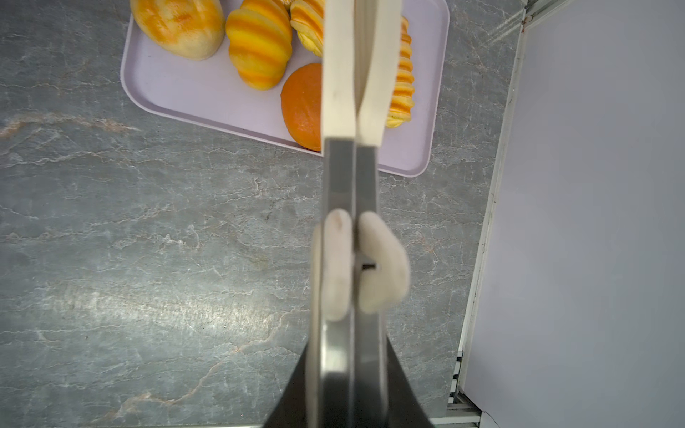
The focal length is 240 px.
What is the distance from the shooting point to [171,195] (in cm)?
27.2

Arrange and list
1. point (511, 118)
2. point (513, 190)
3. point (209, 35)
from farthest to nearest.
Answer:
point (511, 118)
point (513, 190)
point (209, 35)

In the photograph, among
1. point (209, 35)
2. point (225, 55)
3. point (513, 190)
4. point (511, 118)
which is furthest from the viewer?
point (511, 118)

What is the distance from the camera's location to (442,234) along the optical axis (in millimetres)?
394

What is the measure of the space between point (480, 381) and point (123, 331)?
51.7 cm

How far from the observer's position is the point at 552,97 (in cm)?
38.9

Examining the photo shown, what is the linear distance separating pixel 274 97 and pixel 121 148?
0.566ft

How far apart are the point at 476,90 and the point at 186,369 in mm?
564

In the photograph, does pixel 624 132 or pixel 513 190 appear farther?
pixel 513 190

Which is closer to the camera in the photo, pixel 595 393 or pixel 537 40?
pixel 595 393

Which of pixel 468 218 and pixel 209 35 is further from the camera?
pixel 468 218

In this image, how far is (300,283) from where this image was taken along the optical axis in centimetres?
32.1

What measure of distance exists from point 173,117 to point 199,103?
33 mm

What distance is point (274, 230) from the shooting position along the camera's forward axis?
1.013 feet

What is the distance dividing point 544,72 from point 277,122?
455mm

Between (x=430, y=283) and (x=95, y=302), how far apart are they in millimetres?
423

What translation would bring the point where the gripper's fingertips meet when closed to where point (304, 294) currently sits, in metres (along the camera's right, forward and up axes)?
(-0.055, 0.228, -0.061)

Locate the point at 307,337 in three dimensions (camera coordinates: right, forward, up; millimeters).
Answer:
(-53, 324, -166)

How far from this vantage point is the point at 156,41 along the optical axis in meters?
0.246

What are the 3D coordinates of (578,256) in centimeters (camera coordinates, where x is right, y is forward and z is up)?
(31.1, 32.1, -6.3)

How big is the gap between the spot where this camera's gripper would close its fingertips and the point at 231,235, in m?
0.243

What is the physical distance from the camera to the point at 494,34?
16.59 inches

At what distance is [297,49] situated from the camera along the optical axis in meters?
0.312

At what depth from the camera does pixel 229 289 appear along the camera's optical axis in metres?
0.293

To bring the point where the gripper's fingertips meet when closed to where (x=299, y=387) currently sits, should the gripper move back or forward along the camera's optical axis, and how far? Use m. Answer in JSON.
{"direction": "back", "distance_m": 0.028}

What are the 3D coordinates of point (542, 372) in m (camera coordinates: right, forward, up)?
(0.278, 0.340, -0.221)

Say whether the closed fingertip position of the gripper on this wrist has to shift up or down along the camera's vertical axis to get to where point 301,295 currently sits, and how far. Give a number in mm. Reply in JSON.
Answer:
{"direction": "down", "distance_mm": 61}
